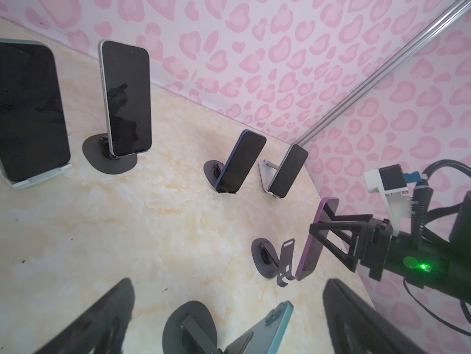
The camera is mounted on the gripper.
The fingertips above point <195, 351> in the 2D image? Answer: Yes.
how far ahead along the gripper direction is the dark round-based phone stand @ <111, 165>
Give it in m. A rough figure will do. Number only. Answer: 0.26
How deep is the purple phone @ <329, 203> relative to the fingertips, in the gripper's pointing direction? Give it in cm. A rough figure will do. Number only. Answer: 22
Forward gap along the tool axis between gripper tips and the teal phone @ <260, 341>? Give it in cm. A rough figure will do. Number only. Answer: 5
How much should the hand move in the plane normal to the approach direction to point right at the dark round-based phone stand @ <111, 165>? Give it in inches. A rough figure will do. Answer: left: 8, down: 2
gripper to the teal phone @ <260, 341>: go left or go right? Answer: right
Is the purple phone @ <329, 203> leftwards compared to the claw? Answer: No.
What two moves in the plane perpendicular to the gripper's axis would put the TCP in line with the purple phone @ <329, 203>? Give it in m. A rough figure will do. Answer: right: 0.18, down: 0.10
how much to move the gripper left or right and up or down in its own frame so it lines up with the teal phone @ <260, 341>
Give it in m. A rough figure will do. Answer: right: 0.03, down: 0.14
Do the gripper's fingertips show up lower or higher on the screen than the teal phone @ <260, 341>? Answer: Higher.
